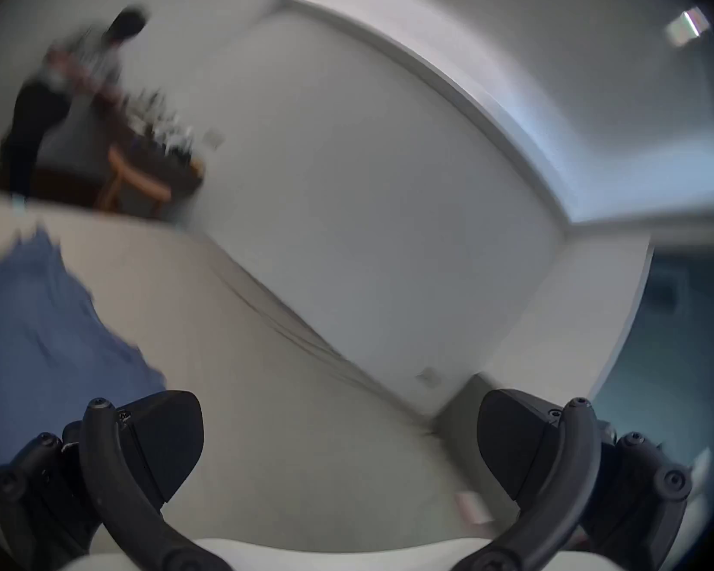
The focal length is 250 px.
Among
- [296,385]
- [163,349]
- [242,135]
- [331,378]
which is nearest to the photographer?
[163,349]

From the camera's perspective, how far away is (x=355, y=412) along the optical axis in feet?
3.283

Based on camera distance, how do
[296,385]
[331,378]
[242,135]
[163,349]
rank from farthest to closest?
1. [242,135]
2. [331,378]
3. [296,385]
4. [163,349]

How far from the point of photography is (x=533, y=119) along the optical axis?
1353 mm

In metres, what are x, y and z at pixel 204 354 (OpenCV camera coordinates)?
(-0.431, 0.203, 0.594)

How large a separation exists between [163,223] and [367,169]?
56.57 inches

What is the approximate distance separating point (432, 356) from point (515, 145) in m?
1.653

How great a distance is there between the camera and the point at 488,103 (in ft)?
4.391

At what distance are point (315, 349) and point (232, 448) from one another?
0.900 metres

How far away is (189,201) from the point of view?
131.5 cm

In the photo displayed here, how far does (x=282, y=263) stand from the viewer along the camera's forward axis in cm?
141.0

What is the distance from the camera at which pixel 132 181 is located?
71.4 centimetres

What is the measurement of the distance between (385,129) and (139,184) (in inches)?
57.56

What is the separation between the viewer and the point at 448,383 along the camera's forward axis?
1.560 m

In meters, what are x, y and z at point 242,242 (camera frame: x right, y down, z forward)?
(-0.696, -0.257, 1.377)

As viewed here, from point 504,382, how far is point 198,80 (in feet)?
10.297

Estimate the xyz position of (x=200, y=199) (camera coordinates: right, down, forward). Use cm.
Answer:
(-102.0, -55.6, 132.2)

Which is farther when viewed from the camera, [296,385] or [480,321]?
[480,321]

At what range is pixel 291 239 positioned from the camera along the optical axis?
140.2cm

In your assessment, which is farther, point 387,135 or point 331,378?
point 387,135

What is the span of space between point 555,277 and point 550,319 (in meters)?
0.397

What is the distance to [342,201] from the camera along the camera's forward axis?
4.620ft
